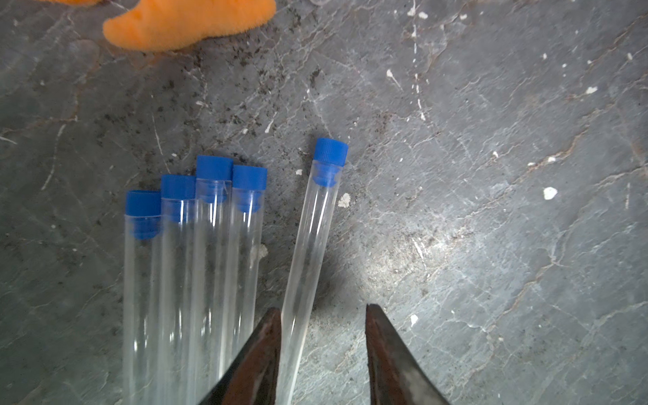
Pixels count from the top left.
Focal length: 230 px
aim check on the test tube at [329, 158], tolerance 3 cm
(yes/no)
No

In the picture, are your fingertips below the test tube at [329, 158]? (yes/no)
Yes

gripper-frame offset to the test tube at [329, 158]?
Right: 0.3 cm, then up: 5.3 cm, then forward: 4.2 cm

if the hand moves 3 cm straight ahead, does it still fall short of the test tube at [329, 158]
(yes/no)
Yes

